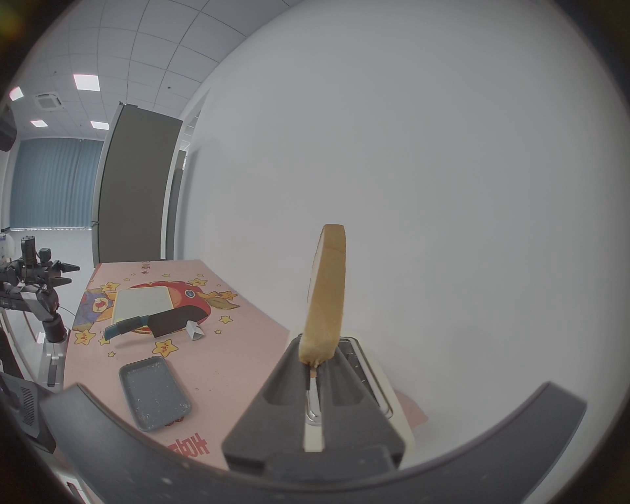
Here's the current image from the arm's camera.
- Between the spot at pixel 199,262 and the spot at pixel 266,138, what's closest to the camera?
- The spot at pixel 266,138
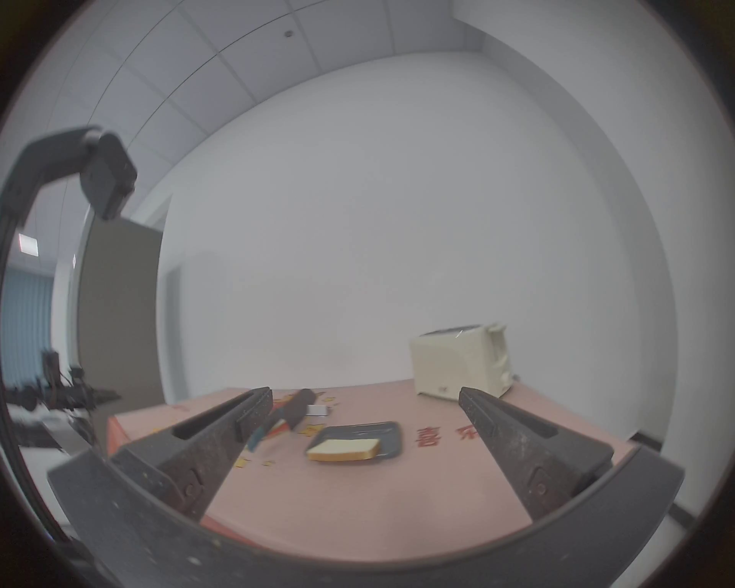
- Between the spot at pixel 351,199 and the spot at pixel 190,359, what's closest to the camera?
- The spot at pixel 351,199
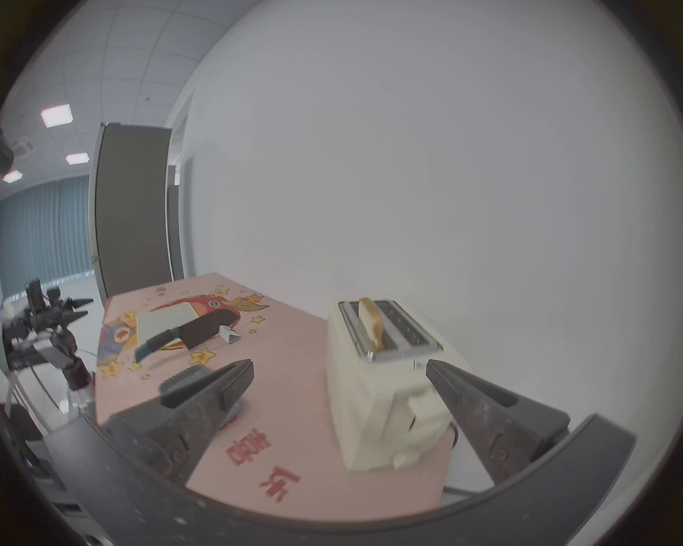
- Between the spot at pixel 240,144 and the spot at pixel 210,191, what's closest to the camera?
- The spot at pixel 240,144
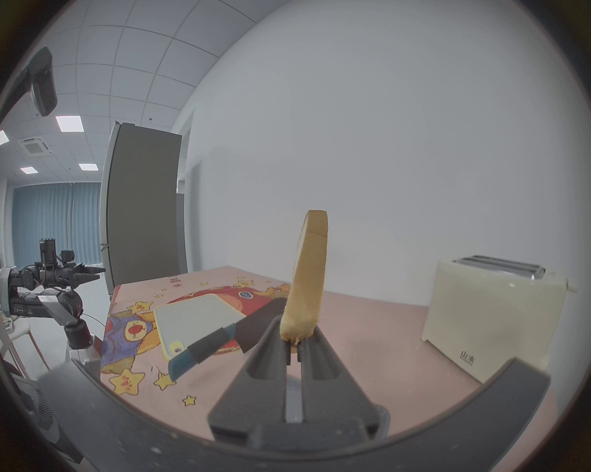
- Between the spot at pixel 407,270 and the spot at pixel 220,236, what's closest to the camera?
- The spot at pixel 407,270
